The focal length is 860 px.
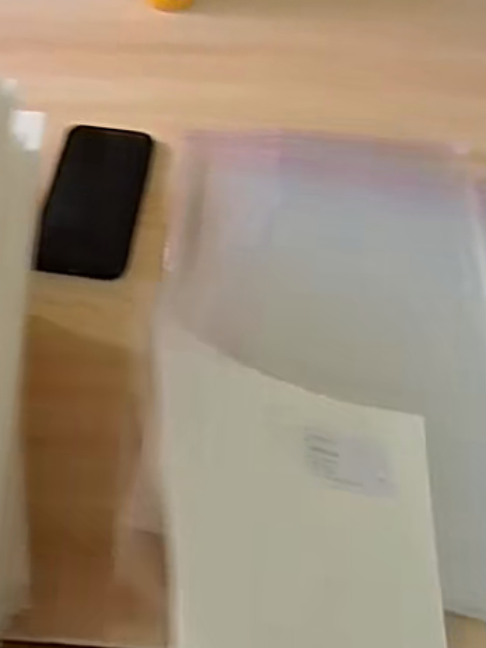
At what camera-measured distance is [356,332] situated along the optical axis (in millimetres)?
628

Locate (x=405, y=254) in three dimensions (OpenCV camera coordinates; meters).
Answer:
(0.122, -0.055, 0.665)

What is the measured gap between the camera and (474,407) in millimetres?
594

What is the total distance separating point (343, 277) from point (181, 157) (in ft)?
0.54

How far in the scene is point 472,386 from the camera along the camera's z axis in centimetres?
60.1

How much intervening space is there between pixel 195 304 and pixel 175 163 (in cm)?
14.3

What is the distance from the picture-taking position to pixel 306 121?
0.79m

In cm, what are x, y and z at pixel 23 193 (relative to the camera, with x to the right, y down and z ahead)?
(-14.0, -8.3, 52.8)

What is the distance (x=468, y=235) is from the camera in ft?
2.19

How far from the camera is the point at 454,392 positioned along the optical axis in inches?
23.58

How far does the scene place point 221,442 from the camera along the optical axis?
55.0 centimetres

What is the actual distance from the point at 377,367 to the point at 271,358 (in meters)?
0.07

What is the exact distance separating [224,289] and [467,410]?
183 mm

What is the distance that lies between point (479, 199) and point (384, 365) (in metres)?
0.17

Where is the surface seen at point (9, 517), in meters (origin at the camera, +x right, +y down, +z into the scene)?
(-0.126, 0.103, 0.461)

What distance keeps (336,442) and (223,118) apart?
0.36 metres

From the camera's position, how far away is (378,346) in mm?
622

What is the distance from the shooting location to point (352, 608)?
51.2cm
